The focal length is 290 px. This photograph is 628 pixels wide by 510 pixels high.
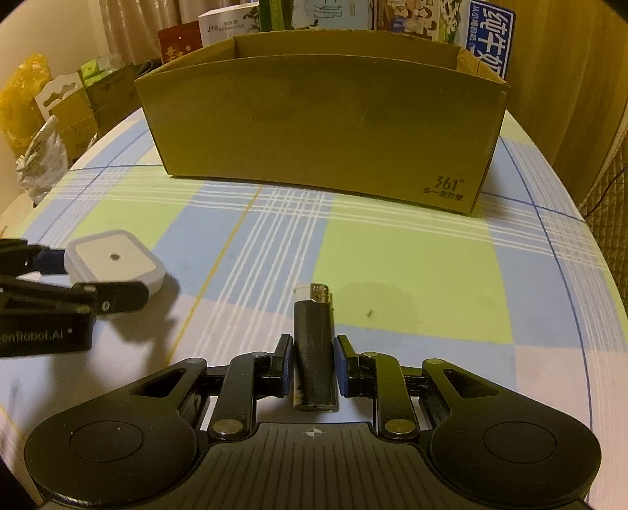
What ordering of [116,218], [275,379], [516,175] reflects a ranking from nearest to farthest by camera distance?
[275,379] → [116,218] → [516,175]

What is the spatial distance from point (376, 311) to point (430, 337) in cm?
4.0

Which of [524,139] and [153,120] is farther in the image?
[524,139]

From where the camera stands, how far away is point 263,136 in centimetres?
23.7

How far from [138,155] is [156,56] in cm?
153.9

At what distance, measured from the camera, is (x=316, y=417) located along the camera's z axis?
13.6 centimetres

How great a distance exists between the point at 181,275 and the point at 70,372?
12.4 cm

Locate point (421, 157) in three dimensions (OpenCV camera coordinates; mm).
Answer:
(87, -91, 213)

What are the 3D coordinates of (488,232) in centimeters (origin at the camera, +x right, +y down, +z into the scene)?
(15.8, -3.5, 23.0)

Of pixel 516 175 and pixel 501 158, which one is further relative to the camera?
pixel 501 158

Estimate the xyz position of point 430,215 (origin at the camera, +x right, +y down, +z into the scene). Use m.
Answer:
(0.104, -0.050, 0.245)

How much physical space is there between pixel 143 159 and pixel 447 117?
383 mm

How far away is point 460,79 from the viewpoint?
152 millimetres

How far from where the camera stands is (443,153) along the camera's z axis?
8.01 inches

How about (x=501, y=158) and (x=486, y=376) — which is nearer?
(x=486, y=376)

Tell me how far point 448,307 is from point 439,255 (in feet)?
0.157

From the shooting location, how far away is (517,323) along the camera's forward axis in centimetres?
17.3

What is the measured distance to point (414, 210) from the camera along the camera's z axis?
0.819ft

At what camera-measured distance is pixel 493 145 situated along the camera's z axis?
18.2cm

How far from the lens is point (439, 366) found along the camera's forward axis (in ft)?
0.275

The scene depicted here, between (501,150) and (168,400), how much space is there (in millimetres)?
448

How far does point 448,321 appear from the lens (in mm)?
179

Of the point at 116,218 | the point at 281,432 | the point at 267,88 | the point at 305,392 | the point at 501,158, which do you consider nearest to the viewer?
the point at 281,432
